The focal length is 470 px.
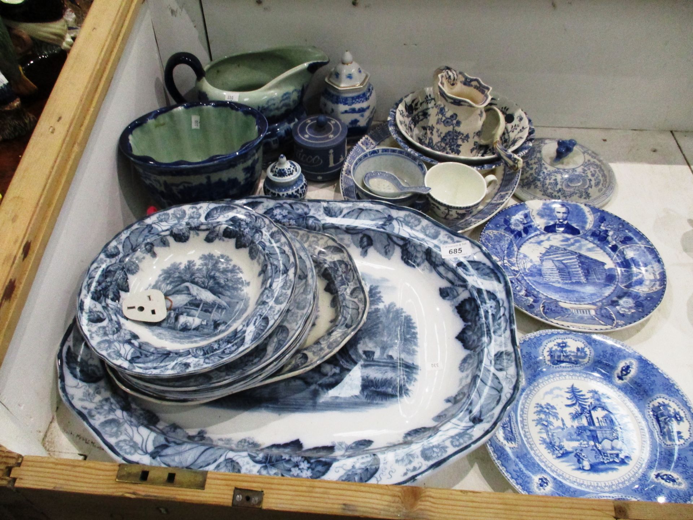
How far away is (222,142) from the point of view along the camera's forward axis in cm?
97

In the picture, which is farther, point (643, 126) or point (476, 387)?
point (643, 126)

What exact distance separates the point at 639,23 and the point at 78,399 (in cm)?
128

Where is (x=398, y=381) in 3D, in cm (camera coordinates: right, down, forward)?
(8, 18, 70)

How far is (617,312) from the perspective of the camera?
33.4 inches

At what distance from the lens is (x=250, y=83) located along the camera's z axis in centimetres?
114

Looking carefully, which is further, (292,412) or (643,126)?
(643,126)

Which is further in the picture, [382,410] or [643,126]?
[643,126]

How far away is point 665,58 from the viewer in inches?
43.0

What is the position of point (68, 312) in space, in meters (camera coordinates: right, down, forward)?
(-0.40, 0.07, 0.68)

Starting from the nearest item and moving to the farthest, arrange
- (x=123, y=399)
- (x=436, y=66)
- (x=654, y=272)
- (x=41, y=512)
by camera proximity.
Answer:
1. (x=41, y=512)
2. (x=123, y=399)
3. (x=654, y=272)
4. (x=436, y=66)

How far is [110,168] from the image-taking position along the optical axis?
0.81 m

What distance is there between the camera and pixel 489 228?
0.98 meters

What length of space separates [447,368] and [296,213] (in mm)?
373

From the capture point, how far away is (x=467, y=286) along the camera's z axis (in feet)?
2.48

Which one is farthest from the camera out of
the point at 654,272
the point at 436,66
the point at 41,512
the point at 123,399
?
the point at 436,66

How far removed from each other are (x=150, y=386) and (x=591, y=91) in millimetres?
1175

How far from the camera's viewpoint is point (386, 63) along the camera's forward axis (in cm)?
114

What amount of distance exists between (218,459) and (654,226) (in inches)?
38.8

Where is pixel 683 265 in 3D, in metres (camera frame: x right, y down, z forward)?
(0.68, 0.01, 0.96)

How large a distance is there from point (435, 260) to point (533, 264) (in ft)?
0.88

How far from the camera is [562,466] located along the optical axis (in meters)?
0.70

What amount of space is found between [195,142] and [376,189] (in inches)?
15.3
